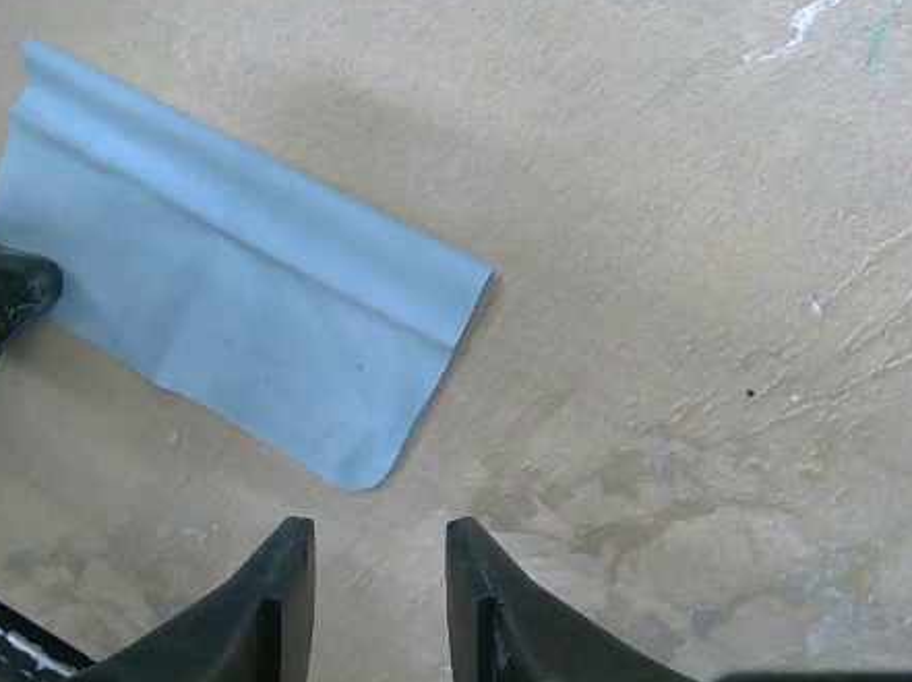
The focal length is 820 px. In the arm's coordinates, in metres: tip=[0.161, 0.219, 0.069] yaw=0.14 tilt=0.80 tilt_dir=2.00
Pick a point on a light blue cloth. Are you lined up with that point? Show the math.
Light blue cloth: at (255, 292)
Going straight down, the gripper lands at: (449, 479)
Gap right in the image ≈ -0.051 m
Gap up in the image ≈ 0.048 m
Image right, in the arm's axes = (cos(yaw), sin(yaw)) = (cos(0.14), sin(0.14)) = (0.990, 0.140)
Image up, in the arm's axes = (-sin(yaw), cos(yaw)) = (-0.140, 0.990)
Move = gap right * image right + gap up * image up = -0.051 * (0.990, 0.140) + 0.048 * (-0.140, 0.990) = (-0.057, 0.040) m
Goal = tip + move = (0.161, 0.219) + (-0.057, 0.040) = (0.104, 0.259) m
Distance to move = sqrt((-0.057)^2 + 0.040^2) = 0.070 m
Lined up (within 0.02 m)? 0.070 >= 0.02, so no
